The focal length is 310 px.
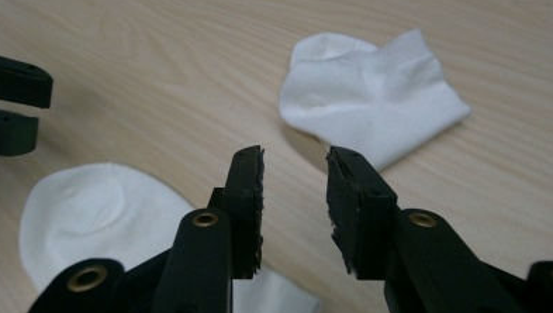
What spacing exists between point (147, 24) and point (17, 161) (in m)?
0.14

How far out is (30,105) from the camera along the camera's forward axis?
168mm

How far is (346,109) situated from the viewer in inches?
6.88

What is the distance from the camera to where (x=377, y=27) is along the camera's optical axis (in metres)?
0.23

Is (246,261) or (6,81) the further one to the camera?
(6,81)

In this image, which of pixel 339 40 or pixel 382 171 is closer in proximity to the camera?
pixel 382 171

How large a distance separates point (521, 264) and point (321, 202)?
9.5 centimetres

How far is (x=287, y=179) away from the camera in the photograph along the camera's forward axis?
0.569ft

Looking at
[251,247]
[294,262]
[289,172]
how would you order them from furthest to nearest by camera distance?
[289,172]
[294,262]
[251,247]

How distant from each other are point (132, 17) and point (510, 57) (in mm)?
288

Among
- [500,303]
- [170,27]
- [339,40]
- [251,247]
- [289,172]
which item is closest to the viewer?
[500,303]

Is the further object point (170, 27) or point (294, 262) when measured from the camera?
point (170, 27)

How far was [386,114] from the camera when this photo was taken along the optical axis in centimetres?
17.1

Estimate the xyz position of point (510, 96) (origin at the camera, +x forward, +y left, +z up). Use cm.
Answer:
(18.8, -14.2, 3.6)

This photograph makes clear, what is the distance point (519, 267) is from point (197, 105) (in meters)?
0.20

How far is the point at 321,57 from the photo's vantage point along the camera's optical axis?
201mm

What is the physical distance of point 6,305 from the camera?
0.501 feet

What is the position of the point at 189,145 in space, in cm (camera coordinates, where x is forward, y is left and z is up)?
(19.0, 5.5, 0.7)

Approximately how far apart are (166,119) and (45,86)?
0.07m

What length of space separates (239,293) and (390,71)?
14.3cm

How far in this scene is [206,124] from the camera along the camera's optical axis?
0.645 ft

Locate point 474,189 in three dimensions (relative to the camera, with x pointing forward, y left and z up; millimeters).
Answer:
(162, -104, -17)

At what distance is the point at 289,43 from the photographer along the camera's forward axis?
22.6 centimetres
